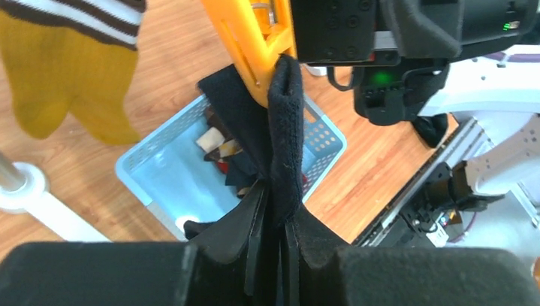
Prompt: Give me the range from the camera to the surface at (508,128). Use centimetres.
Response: Maybe 81.4 centimetres.

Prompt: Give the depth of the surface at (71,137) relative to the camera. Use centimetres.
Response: The surface at (71,137) sits about 44.8 centimetres away.

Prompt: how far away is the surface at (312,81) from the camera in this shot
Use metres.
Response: The surface at (312,81) sits about 0.659 metres away.

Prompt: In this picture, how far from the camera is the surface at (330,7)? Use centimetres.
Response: The surface at (330,7) sits about 15.9 centimetres away.

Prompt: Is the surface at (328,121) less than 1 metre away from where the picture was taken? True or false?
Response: True.

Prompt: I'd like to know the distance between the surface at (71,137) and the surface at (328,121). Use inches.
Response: About 15.1 inches.

